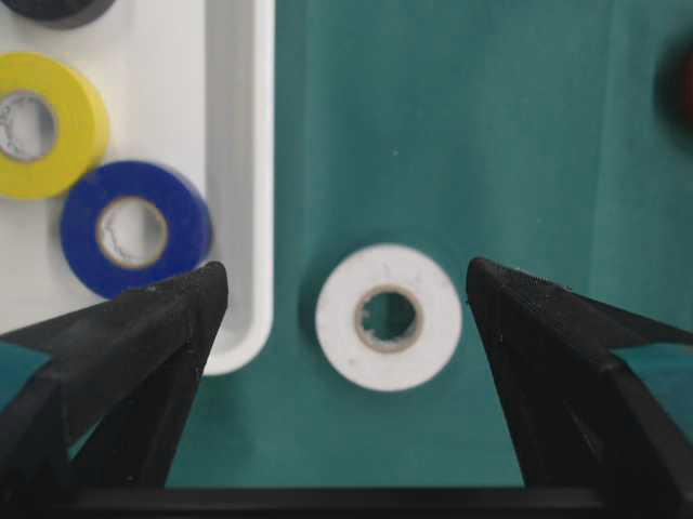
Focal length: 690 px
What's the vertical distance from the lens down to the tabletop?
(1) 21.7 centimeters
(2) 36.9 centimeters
2
